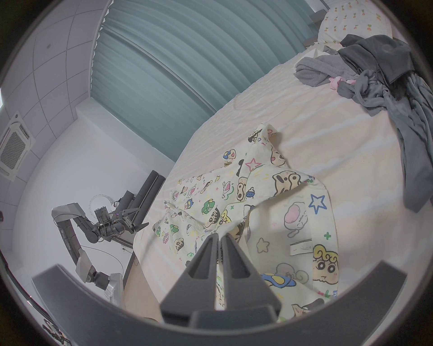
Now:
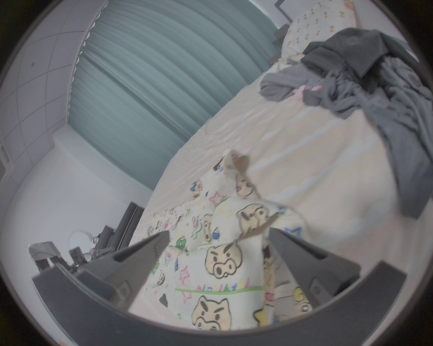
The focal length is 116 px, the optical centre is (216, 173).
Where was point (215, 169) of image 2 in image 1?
[250, 141]
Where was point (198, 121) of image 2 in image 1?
[224, 95]
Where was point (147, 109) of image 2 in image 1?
[173, 81]
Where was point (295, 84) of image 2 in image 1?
[331, 73]
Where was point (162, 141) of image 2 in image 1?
[187, 113]
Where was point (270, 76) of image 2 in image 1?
[306, 60]
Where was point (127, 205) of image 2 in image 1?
[148, 173]
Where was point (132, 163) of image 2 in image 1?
[156, 133]
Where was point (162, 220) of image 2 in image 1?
[188, 186]
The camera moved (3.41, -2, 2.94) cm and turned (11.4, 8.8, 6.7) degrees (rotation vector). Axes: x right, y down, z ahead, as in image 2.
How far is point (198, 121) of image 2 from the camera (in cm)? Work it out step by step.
Match in image 1: (224, 95)
Lens distortion: too large to triangulate
Depth by eye ≈ 138.0 cm
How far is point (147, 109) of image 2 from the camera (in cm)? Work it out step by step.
Match in image 1: (173, 81)
Lens distortion: too large to triangulate
Depth by eye ≈ 127.7 cm
